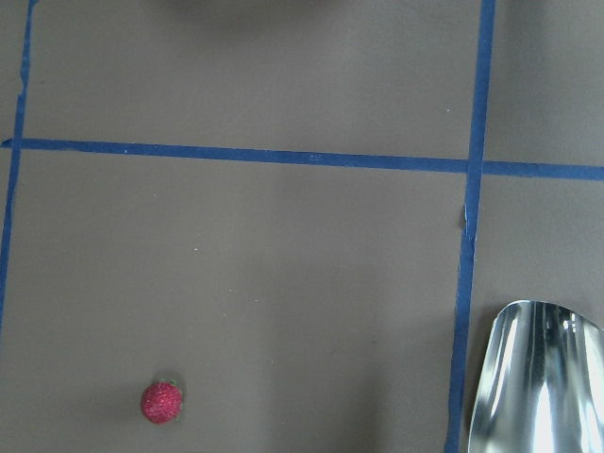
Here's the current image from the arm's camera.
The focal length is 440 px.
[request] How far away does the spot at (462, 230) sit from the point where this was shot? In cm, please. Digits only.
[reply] 32.4
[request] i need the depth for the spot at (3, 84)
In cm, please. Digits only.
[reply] 40.7
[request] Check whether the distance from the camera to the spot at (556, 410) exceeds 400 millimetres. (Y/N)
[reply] N
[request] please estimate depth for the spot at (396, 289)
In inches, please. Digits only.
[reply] 13.1
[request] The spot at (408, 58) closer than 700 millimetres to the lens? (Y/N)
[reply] Y
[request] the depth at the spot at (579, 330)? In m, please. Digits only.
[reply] 0.301
